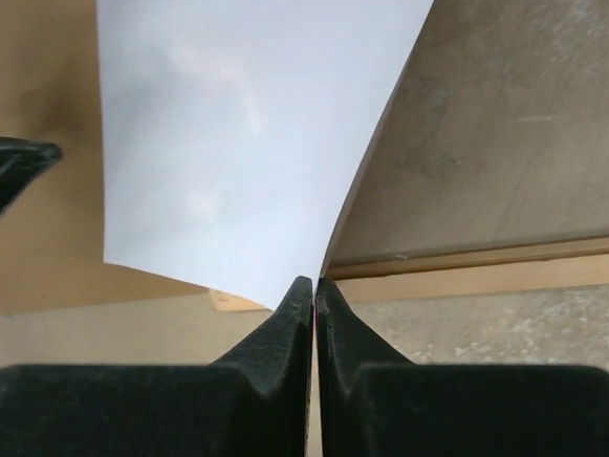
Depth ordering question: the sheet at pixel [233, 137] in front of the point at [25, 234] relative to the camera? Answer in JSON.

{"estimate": true}

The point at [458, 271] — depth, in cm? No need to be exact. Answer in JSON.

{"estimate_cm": 24}

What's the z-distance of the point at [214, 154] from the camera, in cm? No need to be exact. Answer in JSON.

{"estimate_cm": 31}

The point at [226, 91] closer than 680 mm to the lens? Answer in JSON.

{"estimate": true}

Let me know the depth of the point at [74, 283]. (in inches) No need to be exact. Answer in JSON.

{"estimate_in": 15}

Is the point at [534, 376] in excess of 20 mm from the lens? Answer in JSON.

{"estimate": true}

